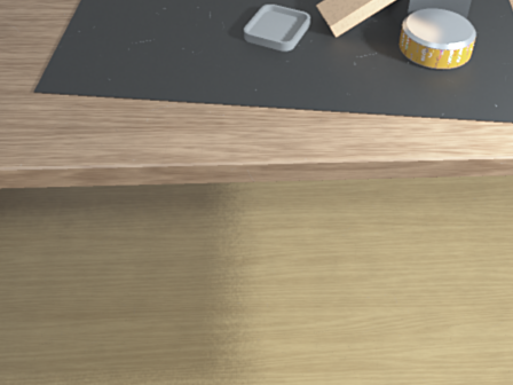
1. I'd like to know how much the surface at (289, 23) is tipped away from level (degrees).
0
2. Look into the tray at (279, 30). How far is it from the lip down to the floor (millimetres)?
8
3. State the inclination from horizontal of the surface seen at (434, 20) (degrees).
0
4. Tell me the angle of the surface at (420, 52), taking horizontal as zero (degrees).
90
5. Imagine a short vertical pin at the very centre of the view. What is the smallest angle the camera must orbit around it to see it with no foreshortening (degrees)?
46
